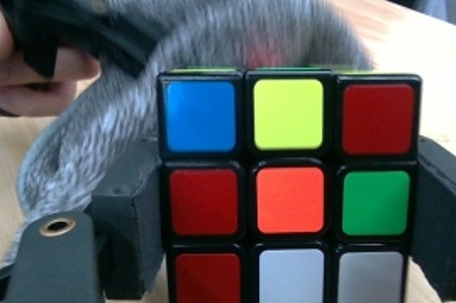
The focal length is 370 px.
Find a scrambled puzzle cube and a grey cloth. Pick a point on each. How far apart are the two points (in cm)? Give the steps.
Scrambled puzzle cube: at (289, 141), depth ≈ 8.2 cm
Grey cloth: at (239, 21), depth ≈ 12.9 cm
Offset in the image plane ≈ 4.3 cm
Depth offset = 12.9 - 8.2 = 4.7 cm
Straight-line distance = √(offset in the image plane² + depth offset²) = √(4.3² + 4.7²) = 6.4 cm
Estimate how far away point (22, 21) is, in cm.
12.8
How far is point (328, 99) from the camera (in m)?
0.080
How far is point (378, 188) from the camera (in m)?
0.084
